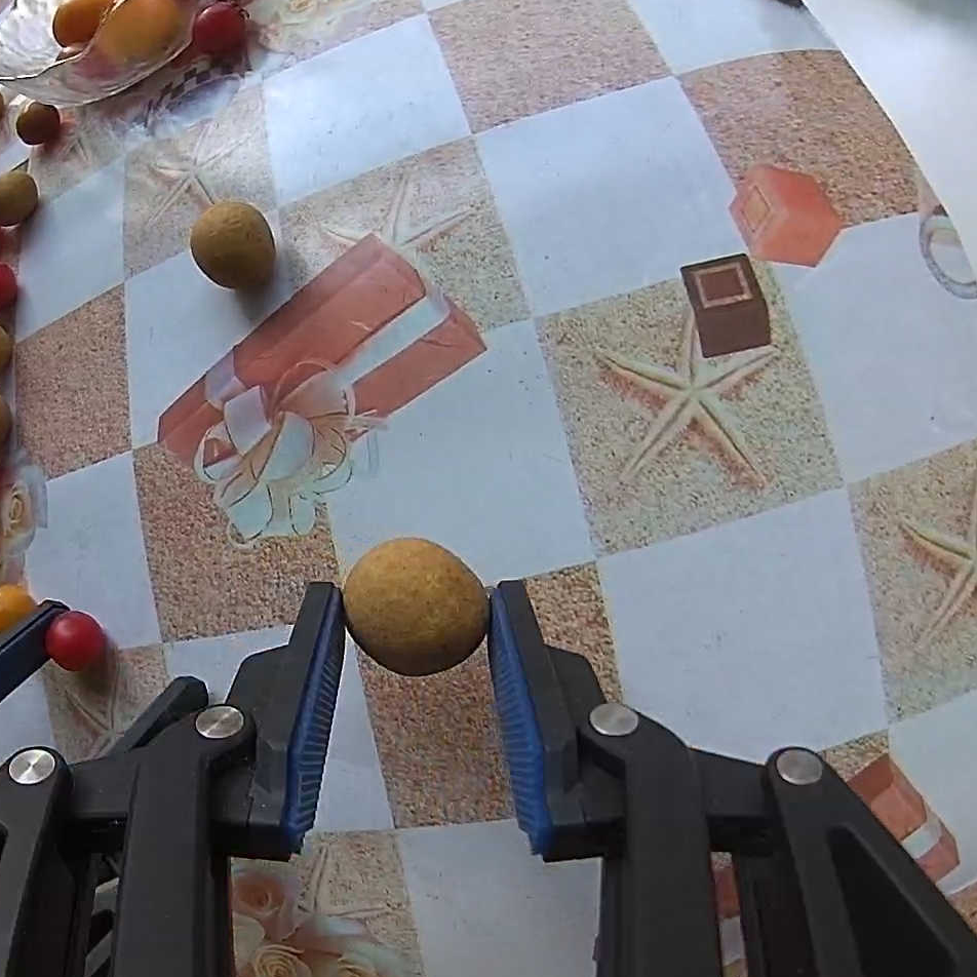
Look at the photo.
<question>Which way, left or right, is the wrong direction to pan the camera to centre the red cherry tomato at (x=77, y=639)?</question>
<answer>Right</answer>
<question>Trading the positions of the red cherry tomato at (x=77, y=639) and the round brown fruit at (x=419, y=612), which of them, the round brown fruit at (x=419, y=612) or the red cherry tomato at (x=77, y=639), moves to the left?</question>
<answer>The round brown fruit</answer>
